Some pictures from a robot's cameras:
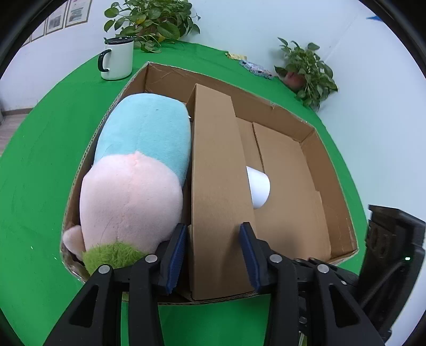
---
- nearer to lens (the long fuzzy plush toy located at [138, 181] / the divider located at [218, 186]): the long fuzzy plush toy
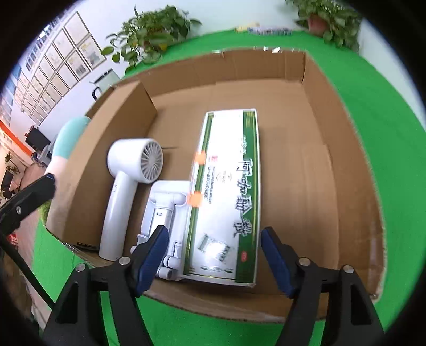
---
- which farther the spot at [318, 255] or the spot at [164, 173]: the spot at [164, 173]
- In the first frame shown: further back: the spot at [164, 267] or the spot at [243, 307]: the spot at [243, 307]
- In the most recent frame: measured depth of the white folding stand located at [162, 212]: 151 mm
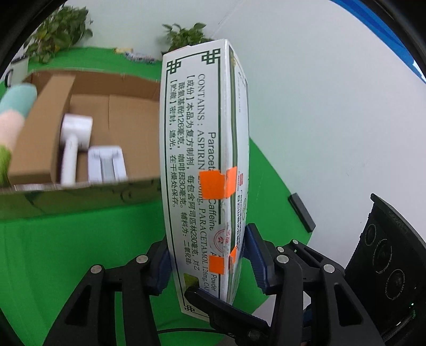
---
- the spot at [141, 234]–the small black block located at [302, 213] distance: 558 mm
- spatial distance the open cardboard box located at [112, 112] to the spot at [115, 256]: 313 mm
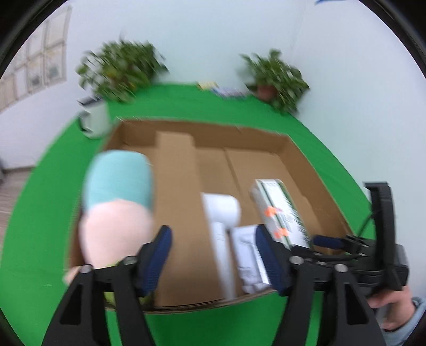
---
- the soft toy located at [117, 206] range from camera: 143 mm
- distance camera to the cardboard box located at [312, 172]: 345 mm
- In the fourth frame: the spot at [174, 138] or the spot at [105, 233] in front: the spot at [105, 233]
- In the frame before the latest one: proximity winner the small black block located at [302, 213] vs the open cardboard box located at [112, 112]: the open cardboard box
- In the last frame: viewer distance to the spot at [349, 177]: 541 mm
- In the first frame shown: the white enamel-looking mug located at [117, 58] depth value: 266 mm
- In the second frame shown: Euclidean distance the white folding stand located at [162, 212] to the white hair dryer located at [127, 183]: 62 mm
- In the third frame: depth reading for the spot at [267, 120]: 757 mm
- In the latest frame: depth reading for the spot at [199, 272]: 133 mm
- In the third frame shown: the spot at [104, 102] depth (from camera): 305 mm
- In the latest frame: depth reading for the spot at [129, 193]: 154 mm
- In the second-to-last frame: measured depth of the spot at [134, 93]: 368 mm
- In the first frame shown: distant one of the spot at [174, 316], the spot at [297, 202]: the spot at [297, 202]
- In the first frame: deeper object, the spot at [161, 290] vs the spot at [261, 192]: the spot at [261, 192]
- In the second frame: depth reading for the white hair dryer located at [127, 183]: 172 mm
